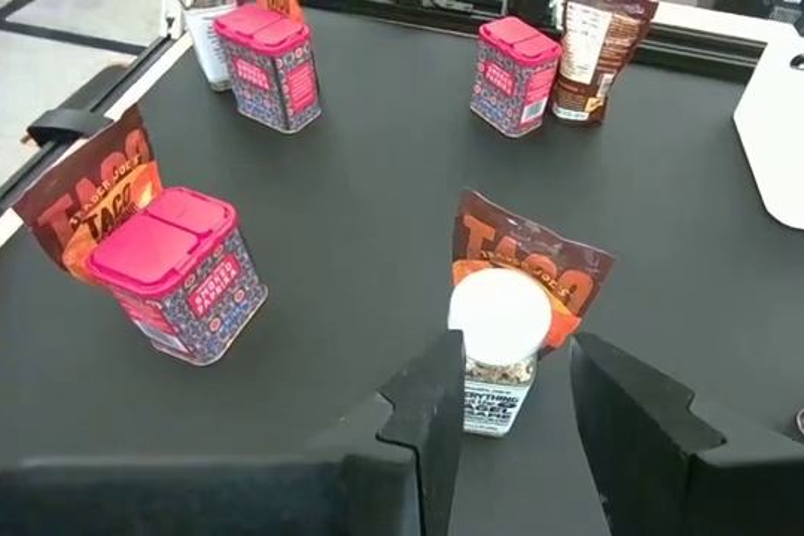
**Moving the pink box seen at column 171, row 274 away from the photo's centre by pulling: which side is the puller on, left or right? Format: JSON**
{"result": "left"}

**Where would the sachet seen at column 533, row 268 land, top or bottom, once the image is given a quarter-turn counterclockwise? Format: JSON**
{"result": "top"}

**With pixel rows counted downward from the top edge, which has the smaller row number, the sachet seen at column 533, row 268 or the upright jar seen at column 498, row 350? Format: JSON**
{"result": "the sachet"}

